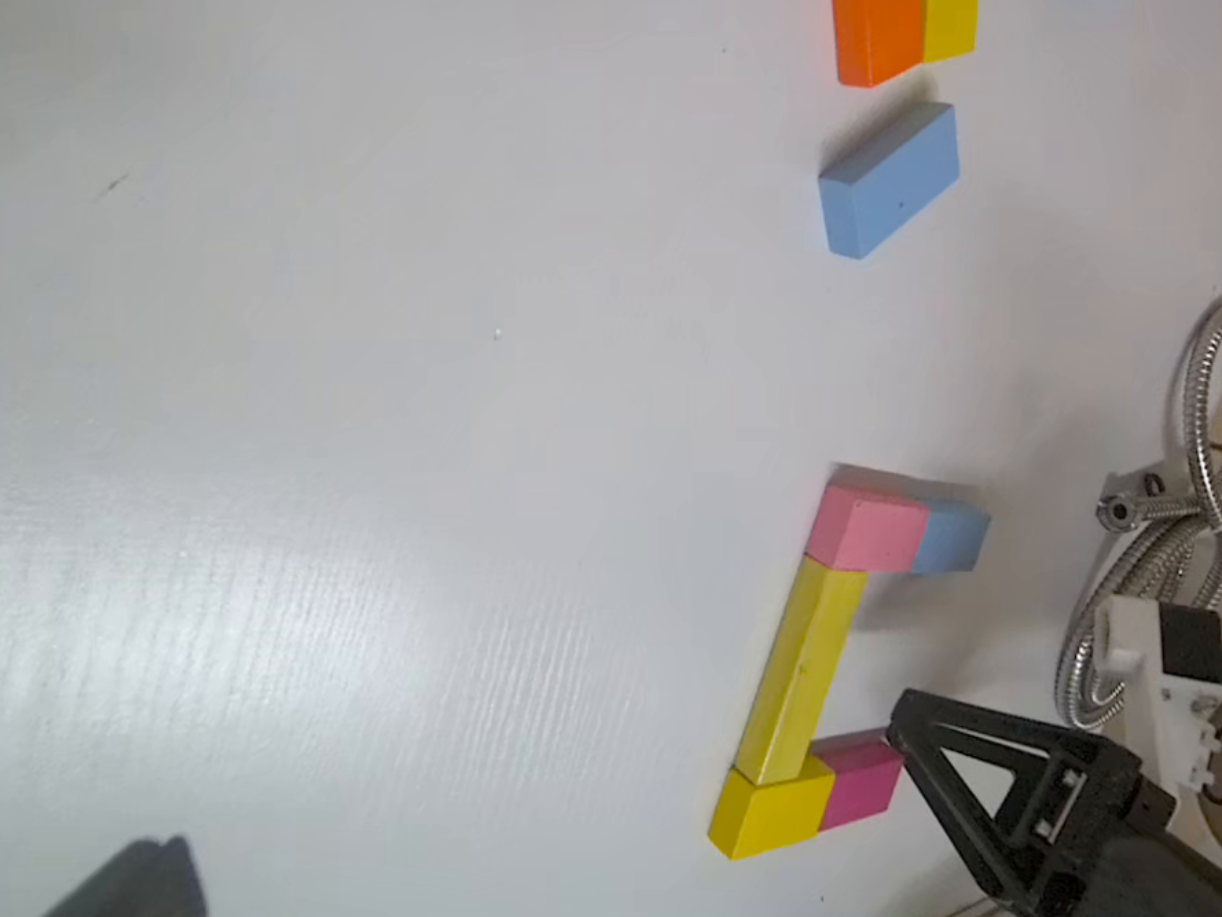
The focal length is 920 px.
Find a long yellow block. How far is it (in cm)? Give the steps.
Location: (826, 593)
Endpoints: (763, 785), (834, 571)
Span in the image = √((834 − 763)² + (785 − 571)²) = 225 px
True span ≈ 8.7 cm
Distance = focal length × true span / span in the image = 920 × 8.7 / 225 = 35.6 cm
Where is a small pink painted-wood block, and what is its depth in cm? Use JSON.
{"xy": [872, 524], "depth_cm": 37.2}
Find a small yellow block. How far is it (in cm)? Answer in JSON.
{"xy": [771, 815], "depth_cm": 38.3}
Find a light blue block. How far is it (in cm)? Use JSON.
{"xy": [899, 169], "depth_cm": 32.1}
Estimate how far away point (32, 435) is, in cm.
18.4
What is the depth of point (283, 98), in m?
0.198
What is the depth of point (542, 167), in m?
0.244
